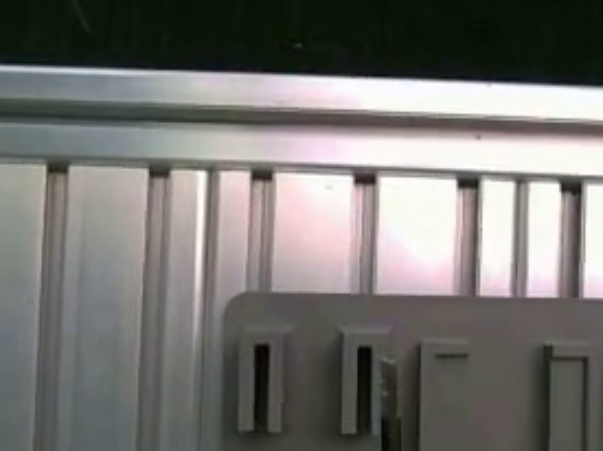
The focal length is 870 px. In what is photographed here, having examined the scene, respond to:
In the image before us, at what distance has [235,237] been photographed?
33.4 cm

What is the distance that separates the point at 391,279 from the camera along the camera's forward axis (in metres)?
0.329

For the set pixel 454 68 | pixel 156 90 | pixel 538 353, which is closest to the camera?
pixel 538 353

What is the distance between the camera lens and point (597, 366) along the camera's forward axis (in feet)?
1.005

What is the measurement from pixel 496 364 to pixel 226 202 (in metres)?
0.119

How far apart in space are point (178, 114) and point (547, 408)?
178 mm

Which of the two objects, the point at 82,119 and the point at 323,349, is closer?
the point at 323,349

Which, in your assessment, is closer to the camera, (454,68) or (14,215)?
(14,215)

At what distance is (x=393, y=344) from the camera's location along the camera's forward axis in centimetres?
31.9

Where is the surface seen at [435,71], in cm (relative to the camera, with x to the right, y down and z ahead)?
(17.6, -20.0, 115.6)

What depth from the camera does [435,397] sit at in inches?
12.17

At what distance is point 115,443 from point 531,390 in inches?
6.20

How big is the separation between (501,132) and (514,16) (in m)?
0.881

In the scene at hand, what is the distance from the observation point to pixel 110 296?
33.2cm

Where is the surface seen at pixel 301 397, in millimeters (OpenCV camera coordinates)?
(0, 64, 319)

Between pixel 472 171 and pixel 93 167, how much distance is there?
145 mm

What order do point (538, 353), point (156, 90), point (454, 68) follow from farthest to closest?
point (454, 68) > point (156, 90) > point (538, 353)

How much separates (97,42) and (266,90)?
89.7 cm

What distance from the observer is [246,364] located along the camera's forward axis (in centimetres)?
30.2

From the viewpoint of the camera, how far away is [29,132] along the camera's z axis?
0.341 metres

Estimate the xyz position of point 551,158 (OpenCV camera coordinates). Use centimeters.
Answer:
(9.6, -2.5, 33.4)

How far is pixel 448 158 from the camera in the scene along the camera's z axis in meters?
0.335

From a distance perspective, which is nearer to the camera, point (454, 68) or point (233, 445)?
point (233, 445)
